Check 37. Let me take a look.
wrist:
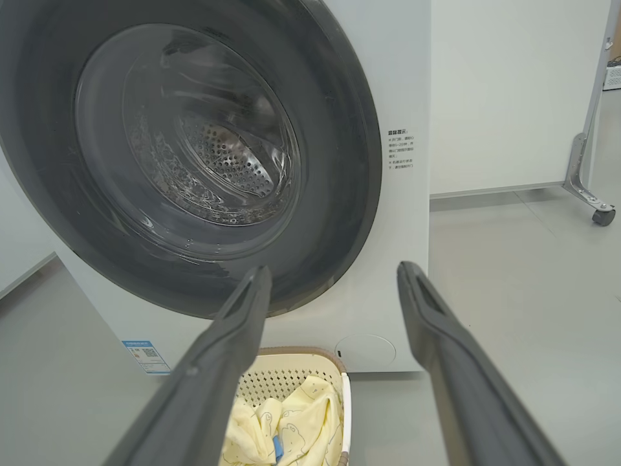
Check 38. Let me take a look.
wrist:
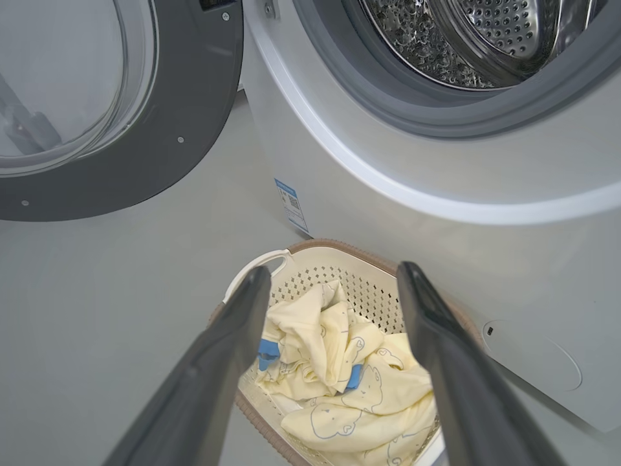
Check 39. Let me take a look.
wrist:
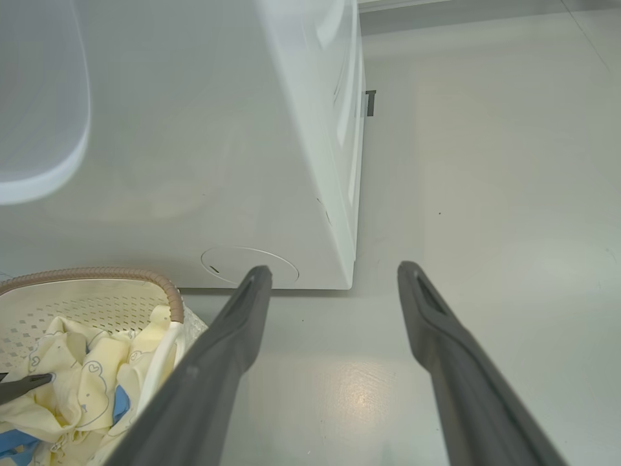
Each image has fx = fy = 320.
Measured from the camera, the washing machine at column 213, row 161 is 8.4 in away.
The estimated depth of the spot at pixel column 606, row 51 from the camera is 21.2 in.
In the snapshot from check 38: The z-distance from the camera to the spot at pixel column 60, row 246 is 31.8 in.
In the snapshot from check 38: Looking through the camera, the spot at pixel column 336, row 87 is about 14.0 in away.
